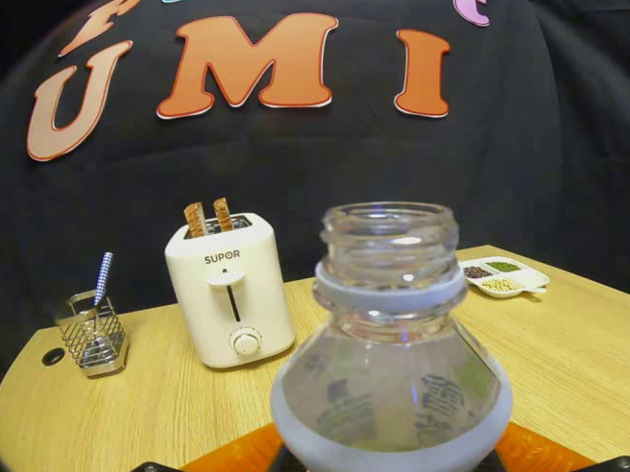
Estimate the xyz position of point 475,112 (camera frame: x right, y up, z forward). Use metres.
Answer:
(0.395, 0.398, 0.703)

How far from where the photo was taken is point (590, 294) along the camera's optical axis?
40.3 cm

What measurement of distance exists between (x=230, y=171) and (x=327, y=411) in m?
0.556

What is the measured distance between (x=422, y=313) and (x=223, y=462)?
0.096 meters

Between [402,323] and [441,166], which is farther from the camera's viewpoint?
[441,166]

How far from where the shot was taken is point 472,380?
6.9 centimetres

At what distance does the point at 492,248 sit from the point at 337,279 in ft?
2.643

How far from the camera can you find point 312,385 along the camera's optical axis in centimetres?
7.8

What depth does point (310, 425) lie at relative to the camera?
0.072 m

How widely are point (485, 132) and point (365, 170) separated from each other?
0.387 m

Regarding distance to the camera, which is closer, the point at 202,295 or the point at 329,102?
the point at 202,295

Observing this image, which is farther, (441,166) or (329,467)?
(441,166)

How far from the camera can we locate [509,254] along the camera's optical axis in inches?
25.90

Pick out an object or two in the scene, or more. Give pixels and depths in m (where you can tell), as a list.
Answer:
- cream toaster (230, 291): 0.285 m
- wire basket (95, 337)
- uncapped clear bottle (390, 387)

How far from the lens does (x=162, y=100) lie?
49.7cm

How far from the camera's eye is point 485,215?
768 mm

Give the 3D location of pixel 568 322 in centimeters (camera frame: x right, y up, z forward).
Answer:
(36.1, -13.4, 33.0)

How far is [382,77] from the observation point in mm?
616
